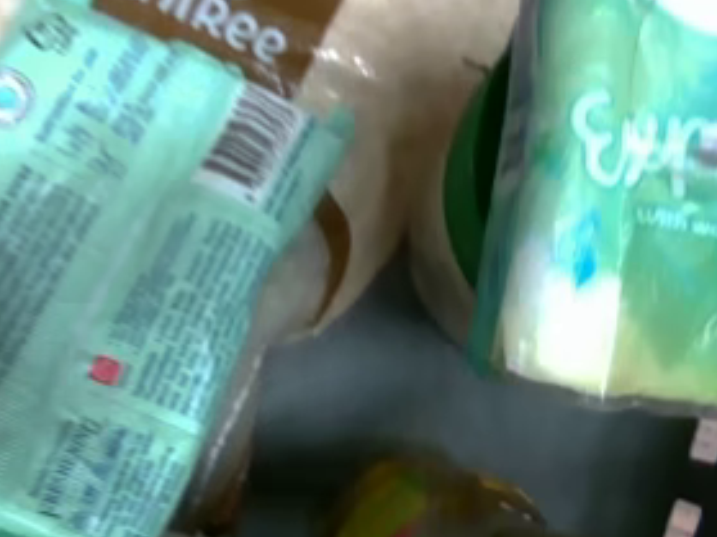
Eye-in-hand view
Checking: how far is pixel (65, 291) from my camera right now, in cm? About 16.4 centimetres from the camera.
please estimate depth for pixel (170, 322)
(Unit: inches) 6.6 inches or so.
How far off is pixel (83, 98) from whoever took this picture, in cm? Close to 17.6 centimetres.
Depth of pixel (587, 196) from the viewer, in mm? About 110 millimetres from the camera.
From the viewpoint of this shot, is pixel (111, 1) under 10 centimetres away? no
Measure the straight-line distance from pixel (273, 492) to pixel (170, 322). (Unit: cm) 6.6 centimetres
